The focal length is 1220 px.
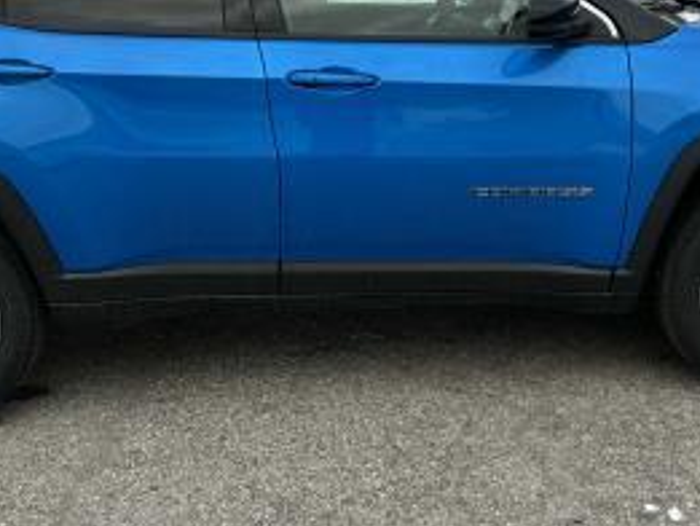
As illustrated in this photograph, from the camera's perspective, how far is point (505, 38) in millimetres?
3777

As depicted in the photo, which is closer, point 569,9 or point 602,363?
point 569,9

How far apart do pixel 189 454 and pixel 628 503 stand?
132 cm

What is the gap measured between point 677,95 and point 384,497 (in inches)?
59.9

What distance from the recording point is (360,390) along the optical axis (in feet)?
13.9

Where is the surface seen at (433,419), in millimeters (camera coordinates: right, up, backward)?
(269, -505, -3978)

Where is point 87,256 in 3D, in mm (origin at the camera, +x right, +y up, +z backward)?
(-829, 23, -3847)

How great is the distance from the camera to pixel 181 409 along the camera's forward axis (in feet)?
13.5

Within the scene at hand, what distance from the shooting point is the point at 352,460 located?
12.2 feet

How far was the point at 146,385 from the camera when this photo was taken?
14.2ft

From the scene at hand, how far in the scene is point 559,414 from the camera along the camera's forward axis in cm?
399

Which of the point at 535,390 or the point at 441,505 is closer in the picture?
the point at 441,505

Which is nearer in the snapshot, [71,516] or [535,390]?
[71,516]

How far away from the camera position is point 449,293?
3948 millimetres

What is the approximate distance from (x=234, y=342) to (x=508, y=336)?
3.44ft

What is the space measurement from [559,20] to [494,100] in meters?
0.31

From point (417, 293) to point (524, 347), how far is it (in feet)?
2.62

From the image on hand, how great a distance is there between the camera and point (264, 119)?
3719 mm

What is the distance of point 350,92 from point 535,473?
1.26 meters

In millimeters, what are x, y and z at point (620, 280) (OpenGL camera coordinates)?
(873, -54, -3951)

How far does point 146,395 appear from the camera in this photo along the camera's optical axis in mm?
4226
